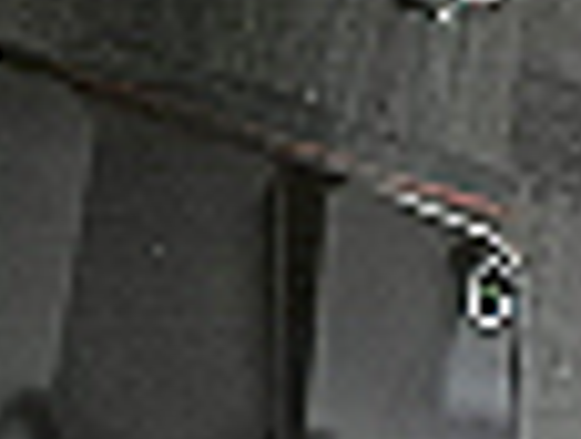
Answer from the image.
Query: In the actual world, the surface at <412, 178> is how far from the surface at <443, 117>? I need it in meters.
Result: approx. 0.097 meters
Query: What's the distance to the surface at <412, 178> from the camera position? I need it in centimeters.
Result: approx. 114.7 centimeters
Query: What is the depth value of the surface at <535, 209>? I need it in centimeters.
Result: approx. 129.5 centimeters
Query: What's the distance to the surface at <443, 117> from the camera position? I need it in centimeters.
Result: approx. 118.0 centimeters
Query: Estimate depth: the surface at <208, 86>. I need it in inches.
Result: approx. 37.8 inches
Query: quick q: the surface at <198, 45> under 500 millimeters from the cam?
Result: no
